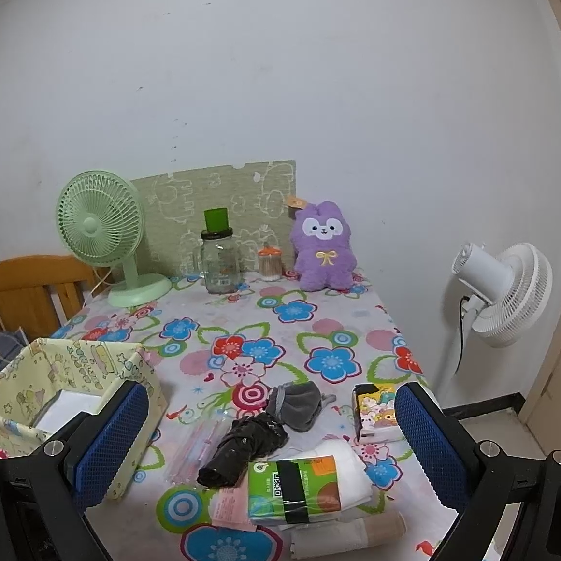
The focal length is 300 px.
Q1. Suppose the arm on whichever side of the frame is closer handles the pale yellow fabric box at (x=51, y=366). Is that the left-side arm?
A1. yes

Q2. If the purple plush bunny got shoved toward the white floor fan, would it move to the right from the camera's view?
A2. yes

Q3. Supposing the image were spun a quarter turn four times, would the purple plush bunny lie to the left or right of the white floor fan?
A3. left

